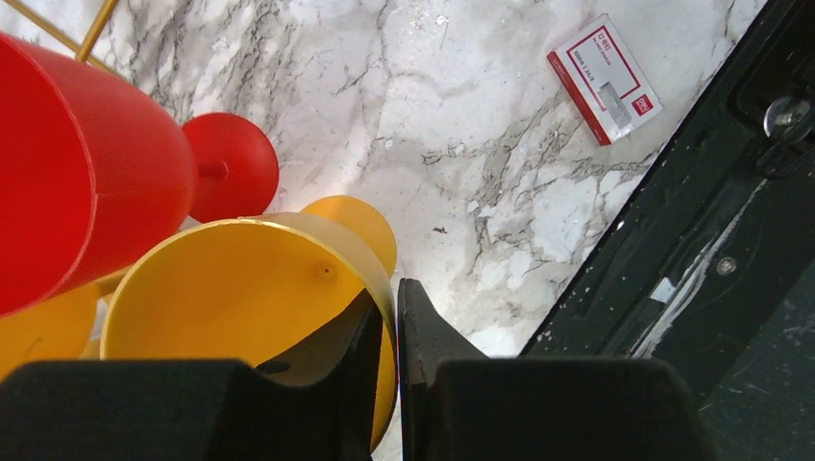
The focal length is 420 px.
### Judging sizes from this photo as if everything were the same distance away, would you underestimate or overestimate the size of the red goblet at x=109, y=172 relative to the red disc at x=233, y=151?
overestimate

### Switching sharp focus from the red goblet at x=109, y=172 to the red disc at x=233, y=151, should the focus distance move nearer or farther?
farther

